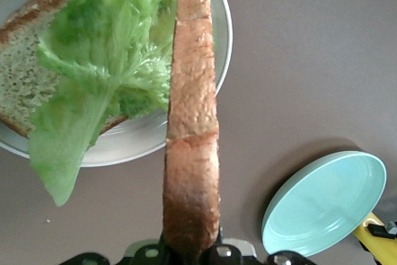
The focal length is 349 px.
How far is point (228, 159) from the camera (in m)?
0.39
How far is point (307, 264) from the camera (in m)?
0.11
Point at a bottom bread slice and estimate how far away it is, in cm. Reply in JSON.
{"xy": [11, 68], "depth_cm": 22.5}
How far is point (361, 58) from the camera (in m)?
0.38
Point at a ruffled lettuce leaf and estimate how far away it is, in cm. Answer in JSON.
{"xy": [101, 68], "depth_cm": 23.1}
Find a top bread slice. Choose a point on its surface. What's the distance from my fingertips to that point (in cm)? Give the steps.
Where the fingertips would meet: pixel (194, 225), depth ≈ 16.4 cm
Top bread slice: pixel (191, 135), depth ≈ 11.8 cm
Forward = object depth − fingertip depth = 11.8 − 16.4 = -4.6 cm
Right of the fingertips ≈ 0.2 cm
Down from the fingertips ≈ -4.8 cm
Total distance = √(forward² + right² + down²) = √((-4.6)² + 0.2² + (-4.8)²) = 6.7 cm
